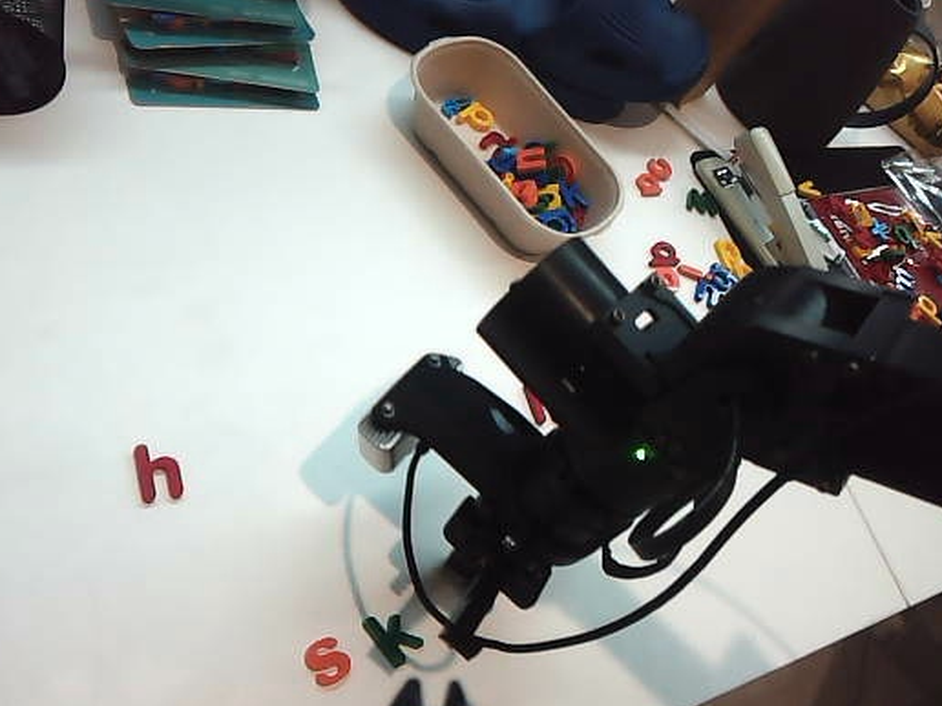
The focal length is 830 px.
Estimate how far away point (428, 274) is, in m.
0.590
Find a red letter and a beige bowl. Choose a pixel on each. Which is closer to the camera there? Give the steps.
Red letter: at (327, 664), depth ≈ 43.7 cm
Beige bowl: at (479, 68), depth ≈ 66.7 cm
Comparison: 43.7 < 66.7
Closer: red letter
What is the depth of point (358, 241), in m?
0.576
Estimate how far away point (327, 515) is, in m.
0.477
